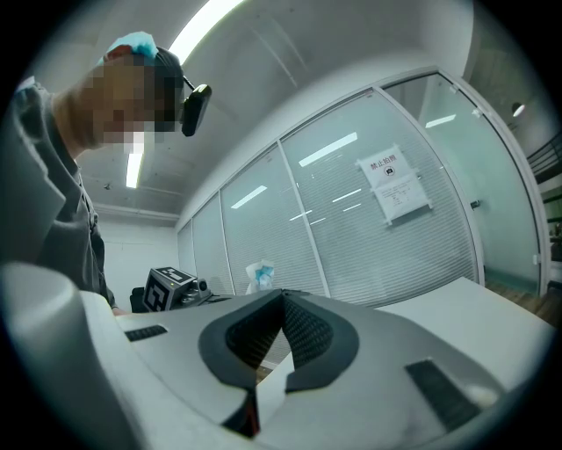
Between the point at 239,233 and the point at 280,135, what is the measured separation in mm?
1147

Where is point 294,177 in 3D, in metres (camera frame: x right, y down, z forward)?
(0.114, -0.393, 1.125)

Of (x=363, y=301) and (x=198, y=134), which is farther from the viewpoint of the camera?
(x=198, y=134)

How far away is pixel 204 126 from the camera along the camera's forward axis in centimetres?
179.2

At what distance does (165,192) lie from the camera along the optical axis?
2.50m

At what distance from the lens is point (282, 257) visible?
111.0 centimetres

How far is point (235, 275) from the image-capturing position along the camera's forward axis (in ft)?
4.69

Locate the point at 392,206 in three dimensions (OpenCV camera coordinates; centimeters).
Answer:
(70.4, -10.0, 69.1)

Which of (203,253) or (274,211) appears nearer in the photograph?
(274,211)

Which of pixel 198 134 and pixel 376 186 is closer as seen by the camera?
pixel 376 186

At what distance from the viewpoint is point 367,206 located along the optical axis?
793 millimetres

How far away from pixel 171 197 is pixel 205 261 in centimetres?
225.9

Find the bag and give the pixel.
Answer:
(259, 274)

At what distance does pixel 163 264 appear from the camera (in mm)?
2401

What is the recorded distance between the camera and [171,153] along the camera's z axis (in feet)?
6.68

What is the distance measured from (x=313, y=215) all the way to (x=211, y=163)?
2068 mm

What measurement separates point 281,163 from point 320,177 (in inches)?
17.03

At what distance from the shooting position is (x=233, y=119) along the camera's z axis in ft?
5.89
